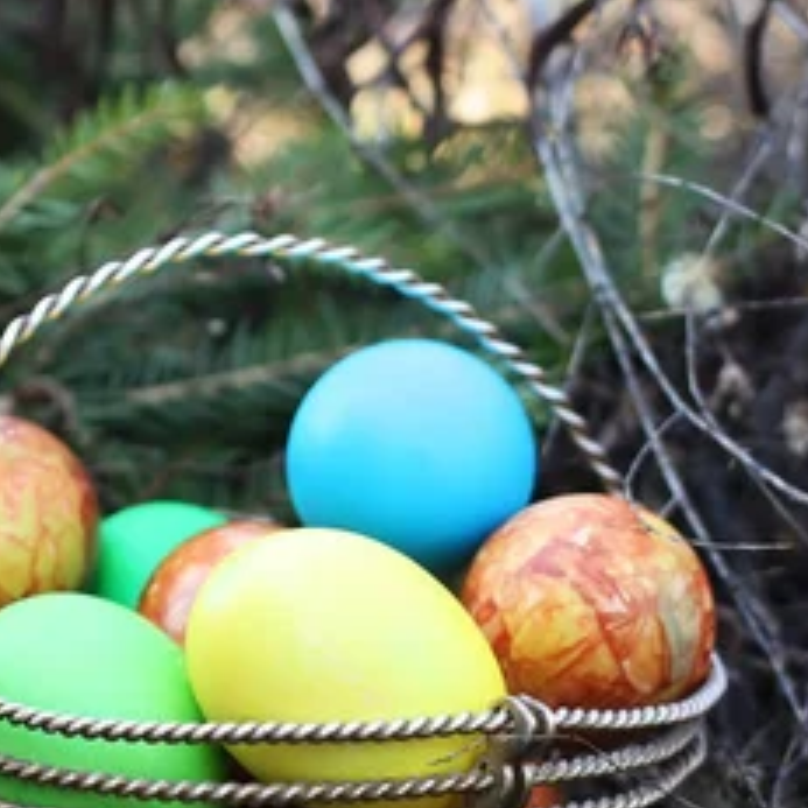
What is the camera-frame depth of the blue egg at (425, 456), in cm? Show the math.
Opposite edges: (284, 456), (538, 456)
True size across the line of sight ≈ 4.7 cm
Apparent size = 538 - 284 = 254 px
Focal length ≈ 3450 px
Distance = focal length · true size / apparent size = 3450 · 4.7 / 254 = 63.8 cm
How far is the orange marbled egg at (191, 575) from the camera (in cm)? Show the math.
Opposite edges: (265, 519), (165, 633)
True size across the line of sight ≈ 2.8 cm
Apparent size = √((265 - 165)² + (633 - 519)²) = 152 px
Distance = focal length · true size / apparent size = 3450 · 2.8 / 152 = 63.6 cm
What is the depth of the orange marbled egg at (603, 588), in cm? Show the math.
Opposite edges: (459, 596), (713, 596)
True size across the line of sight ≈ 4.5 cm
Apparent size = 713 - 459 = 254 px
Distance = focal length · true size / apparent size = 3450 · 4.5 / 254 = 61.1 cm
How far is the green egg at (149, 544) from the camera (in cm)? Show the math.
Opposite edges: (93, 593), (188, 501)
True size across the line of sight ≈ 2.6 cm
Apparent size = √((188 - 93)² + (593 - 501)²) = 132 px
Distance = focal length · true size / apparent size = 3450 · 2.6 / 132 = 68.0 cm
